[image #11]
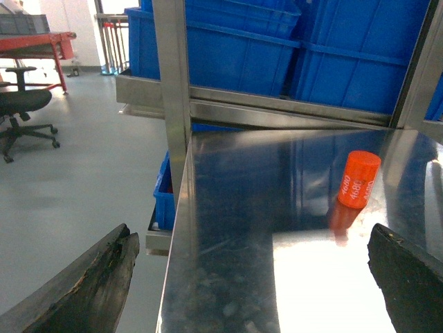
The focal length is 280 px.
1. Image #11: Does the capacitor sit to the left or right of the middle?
right
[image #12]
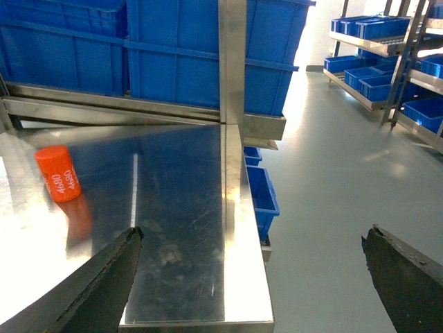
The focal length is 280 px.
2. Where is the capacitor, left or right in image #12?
left
